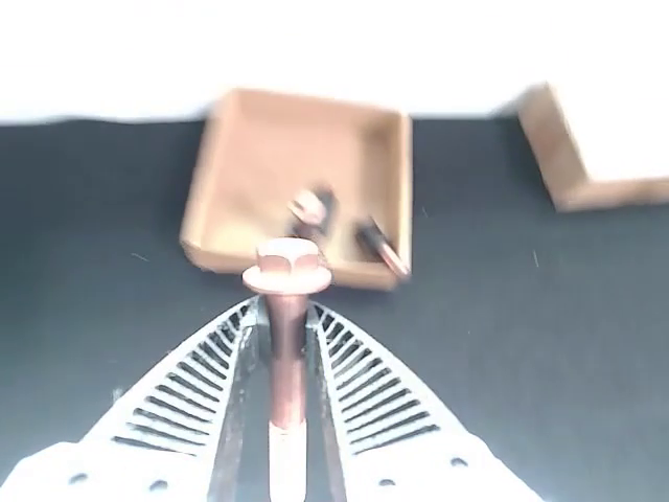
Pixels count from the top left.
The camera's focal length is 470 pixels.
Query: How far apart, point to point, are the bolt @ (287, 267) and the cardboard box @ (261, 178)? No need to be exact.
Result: Roughly 14 inches.
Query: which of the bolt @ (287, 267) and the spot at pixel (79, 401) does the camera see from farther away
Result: The spot at pixel (79, 401).
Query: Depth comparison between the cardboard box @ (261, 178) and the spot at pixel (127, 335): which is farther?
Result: The cardboard box @ (261, 178).
